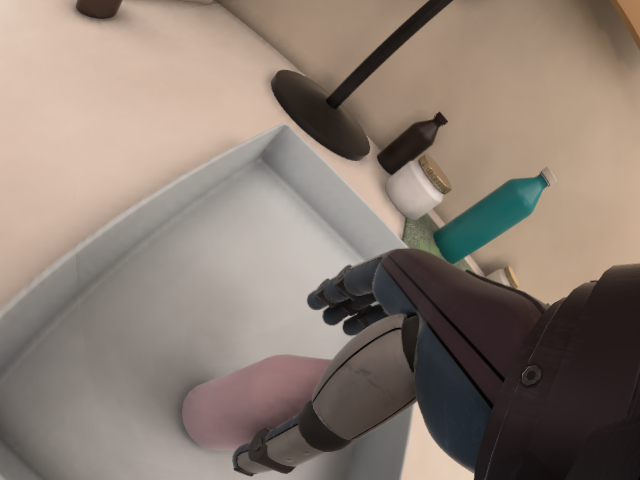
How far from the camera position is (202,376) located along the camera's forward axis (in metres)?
0.180

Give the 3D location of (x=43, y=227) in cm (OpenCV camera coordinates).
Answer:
(-18.6, -0.8, 15.1)

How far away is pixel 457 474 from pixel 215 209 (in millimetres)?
413

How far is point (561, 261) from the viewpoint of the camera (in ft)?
2.216

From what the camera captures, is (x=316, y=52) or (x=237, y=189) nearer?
(x=237, y=189)

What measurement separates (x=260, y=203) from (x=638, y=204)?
929mm

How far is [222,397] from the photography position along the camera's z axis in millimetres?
128

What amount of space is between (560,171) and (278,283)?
707 mm

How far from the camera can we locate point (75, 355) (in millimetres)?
130

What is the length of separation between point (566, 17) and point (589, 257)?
2.037 ft

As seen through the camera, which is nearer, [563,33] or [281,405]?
[281,405]

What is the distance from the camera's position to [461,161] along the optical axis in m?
0.653

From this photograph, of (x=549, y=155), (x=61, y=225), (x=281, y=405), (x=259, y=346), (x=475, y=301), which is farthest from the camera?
(x=549, y=155)

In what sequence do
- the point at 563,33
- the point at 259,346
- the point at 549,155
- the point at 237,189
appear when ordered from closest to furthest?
the point at 259,346 < the point at 237,189 < the point at 563,33 < the point at 549,155

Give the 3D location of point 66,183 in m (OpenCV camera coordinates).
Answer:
(-0.191, -0.042, 0.177)

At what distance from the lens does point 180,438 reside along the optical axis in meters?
0.146

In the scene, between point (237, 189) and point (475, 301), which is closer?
point (475, 301)

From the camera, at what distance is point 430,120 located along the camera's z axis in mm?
574

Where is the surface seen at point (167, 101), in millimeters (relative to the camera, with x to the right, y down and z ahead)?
(-173, -157, 300)

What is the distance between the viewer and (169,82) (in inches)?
12.57

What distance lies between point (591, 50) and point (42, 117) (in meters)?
0.920

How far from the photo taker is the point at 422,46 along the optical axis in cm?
55.0

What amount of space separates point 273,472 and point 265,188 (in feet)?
0.886
